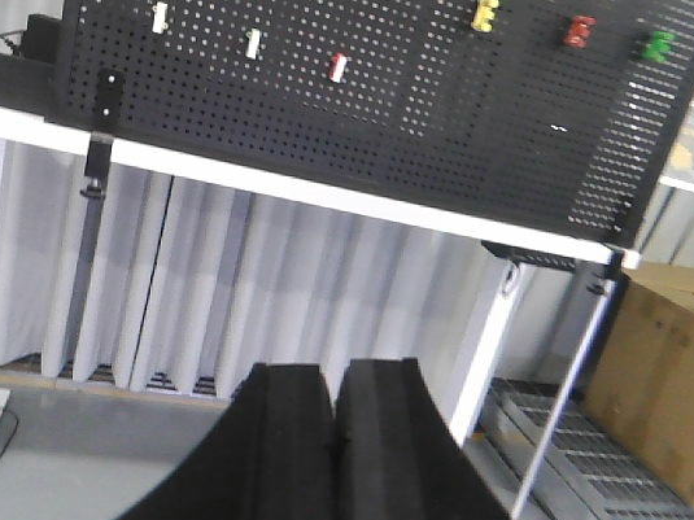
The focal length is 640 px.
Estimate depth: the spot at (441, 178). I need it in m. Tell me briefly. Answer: 1.03 m or so.
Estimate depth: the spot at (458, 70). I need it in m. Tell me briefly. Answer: 0.98 m or so.
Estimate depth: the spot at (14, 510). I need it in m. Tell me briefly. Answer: 1.30 m or so.
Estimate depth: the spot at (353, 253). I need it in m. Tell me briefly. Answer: 1.80 m or so.
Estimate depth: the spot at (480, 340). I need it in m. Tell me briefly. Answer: 1.44 m or so.
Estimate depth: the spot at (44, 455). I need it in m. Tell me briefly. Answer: 1.47 m or so.
